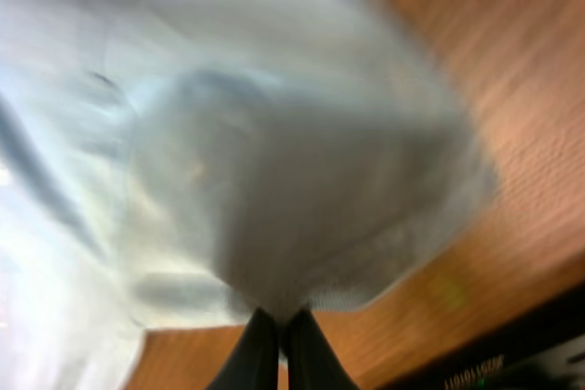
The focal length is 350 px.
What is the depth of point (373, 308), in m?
0.230
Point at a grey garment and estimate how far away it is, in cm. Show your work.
Location: (235, 137)
Opposite edges: (7, 164), (489, 164)
Size in the image = 489 - 7 = 482 px
Physical size ≈ 25.3 cm
Distance = focal length · physical size / size in the image = 350 · 25.3 / 482 = 18.4 cm
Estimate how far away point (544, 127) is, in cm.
15.0
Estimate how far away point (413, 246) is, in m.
0.194
